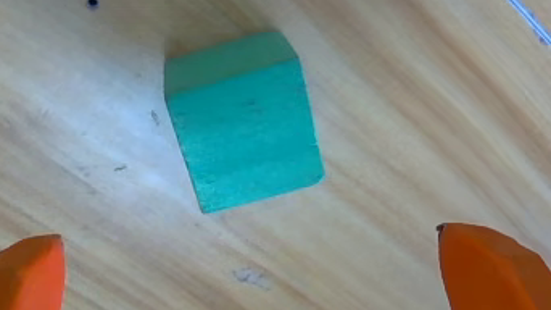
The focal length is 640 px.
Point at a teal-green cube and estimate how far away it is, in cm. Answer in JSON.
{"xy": [236, 96], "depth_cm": 18.1}
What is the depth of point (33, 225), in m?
0.242
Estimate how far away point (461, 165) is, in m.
0.242
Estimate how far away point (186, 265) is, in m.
0.255
